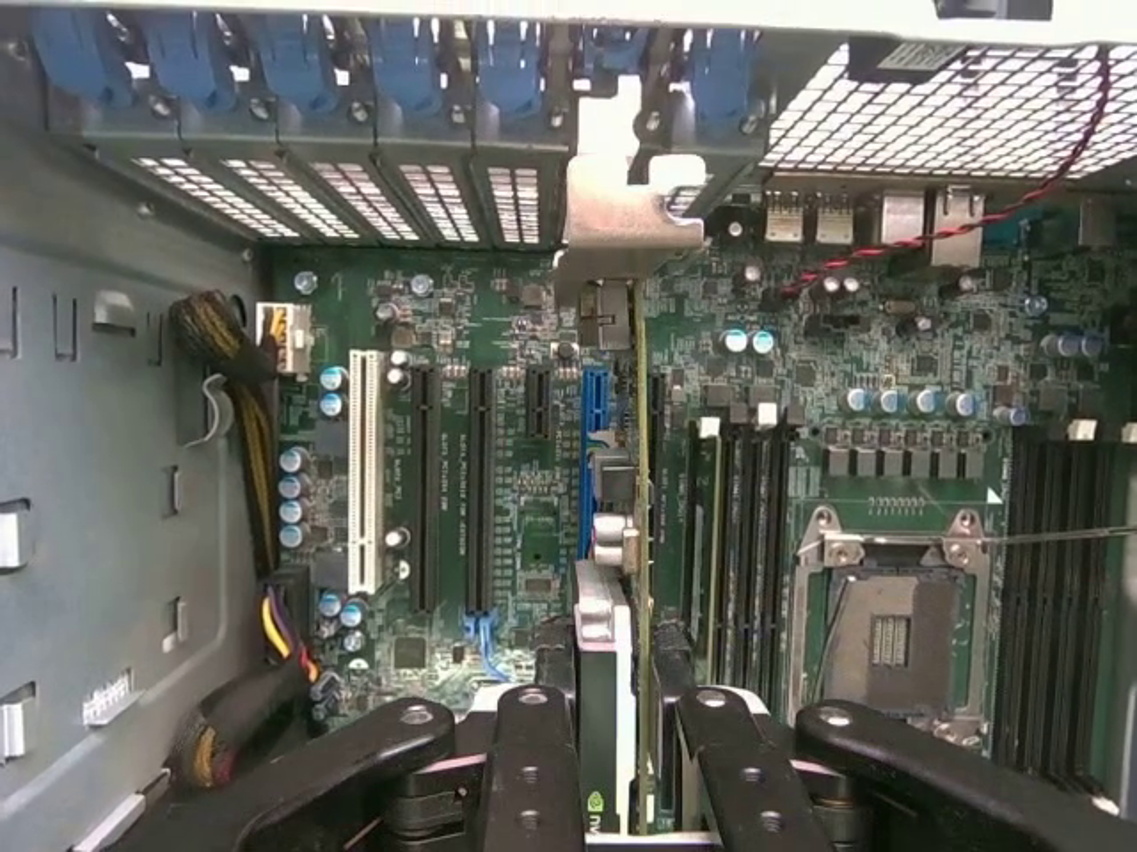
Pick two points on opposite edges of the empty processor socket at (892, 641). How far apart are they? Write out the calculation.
Actual size ≈ 4.7 cm
Endpoints: (832, 638), (951, 645)
Size in pixels = √((951 - 832)² + (645 - 638)²) = 119 px
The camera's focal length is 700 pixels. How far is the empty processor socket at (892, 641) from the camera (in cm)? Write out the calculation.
Distance = focal length × actual size / size in pixels = 700 × 4.7 / 119 = 27.6 cm
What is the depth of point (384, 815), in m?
0.094
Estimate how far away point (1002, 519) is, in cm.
26.6
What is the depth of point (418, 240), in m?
0.242
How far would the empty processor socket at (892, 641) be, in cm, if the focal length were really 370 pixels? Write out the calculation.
Distance = focal length × actual size / size in pixels = 370 × 4.7 / 119 = 14.6 cm
